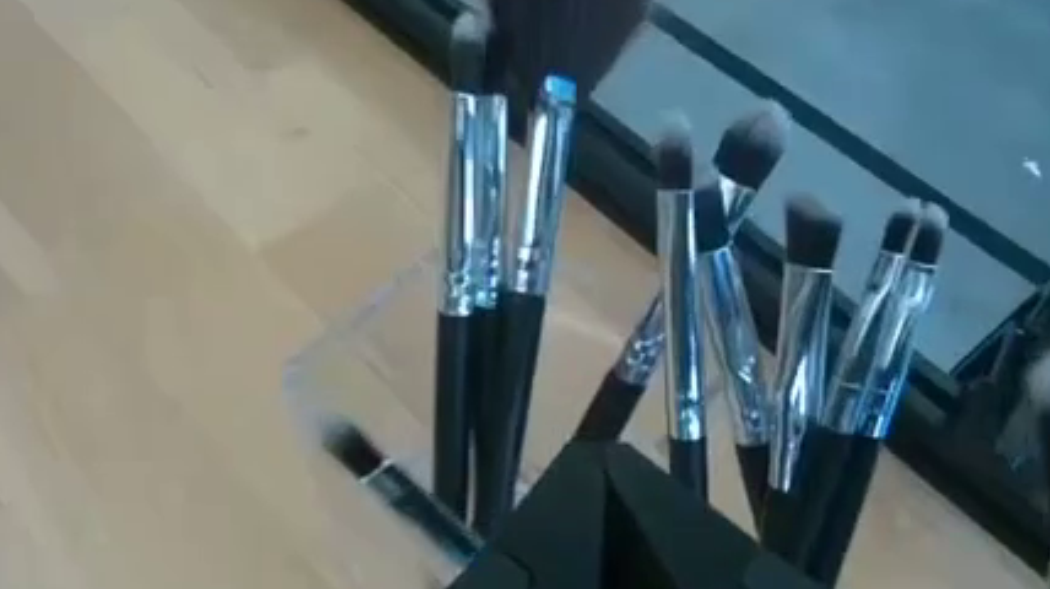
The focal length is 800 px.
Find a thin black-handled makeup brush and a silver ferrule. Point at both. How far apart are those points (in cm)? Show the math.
Thin black-handled makeup brush: pixel (683, 305), depth ≈ 13.1 cm
Silver ferrule: pixel (531, 244), depth ≈ 14.8 cm
Offset in the image plane ≈ 2.8 cm
Depth offset = 14.8 − 13.1 = 1.7 cm
Straight-line distance = √(offset in the image plane² + depth offset²) = √(2.8² + 1.7²) = 3.3 cm
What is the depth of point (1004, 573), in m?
0.22
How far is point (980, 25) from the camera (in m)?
2.02
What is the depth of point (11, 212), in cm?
24.1
